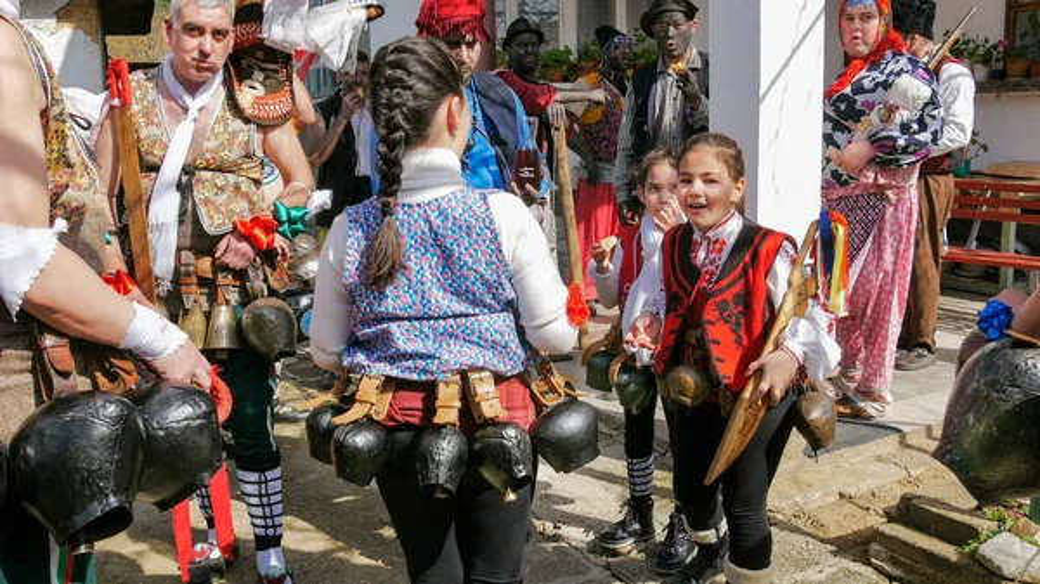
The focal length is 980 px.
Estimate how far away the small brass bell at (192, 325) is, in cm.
326.8
